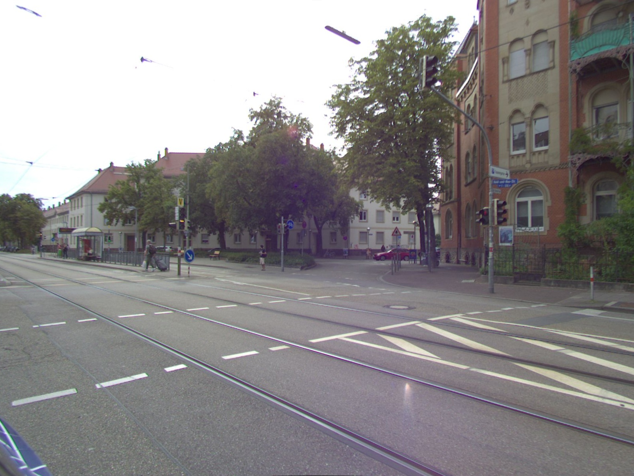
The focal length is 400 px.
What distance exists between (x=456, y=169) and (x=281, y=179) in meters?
14.4

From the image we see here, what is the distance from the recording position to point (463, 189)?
30.9 m

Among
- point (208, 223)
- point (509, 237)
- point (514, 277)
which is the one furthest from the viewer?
point (208, 223)

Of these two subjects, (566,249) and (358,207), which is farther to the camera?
(358,207)

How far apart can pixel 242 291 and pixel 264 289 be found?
3.35 feet

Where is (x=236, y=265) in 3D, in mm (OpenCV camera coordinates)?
(-6838, 2233, 33475)

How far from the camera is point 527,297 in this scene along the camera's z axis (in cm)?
1234

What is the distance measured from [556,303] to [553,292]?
1.87m

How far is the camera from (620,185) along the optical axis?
17474 mm

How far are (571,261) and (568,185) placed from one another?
6.29 meters

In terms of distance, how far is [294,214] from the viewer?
30.3 m

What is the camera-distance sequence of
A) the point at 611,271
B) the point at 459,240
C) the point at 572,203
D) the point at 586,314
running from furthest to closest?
the point at 459,240, the point at 572,203, the point at 611,271, the point at 586,314

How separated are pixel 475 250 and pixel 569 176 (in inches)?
428

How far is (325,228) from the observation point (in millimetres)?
58732

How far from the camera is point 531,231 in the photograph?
59.9ft

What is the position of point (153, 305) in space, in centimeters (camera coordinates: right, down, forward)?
(-416, 167, 1010)

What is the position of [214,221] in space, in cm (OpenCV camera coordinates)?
(-1180, -182, 4552)

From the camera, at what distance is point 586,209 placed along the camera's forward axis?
1831cm

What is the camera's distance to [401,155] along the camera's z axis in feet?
69.2

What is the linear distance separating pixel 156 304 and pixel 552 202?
1827 cm

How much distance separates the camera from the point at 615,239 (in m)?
14.4

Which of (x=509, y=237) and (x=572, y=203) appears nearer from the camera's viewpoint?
(x=572, y=203)

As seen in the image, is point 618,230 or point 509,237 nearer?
point 618,230
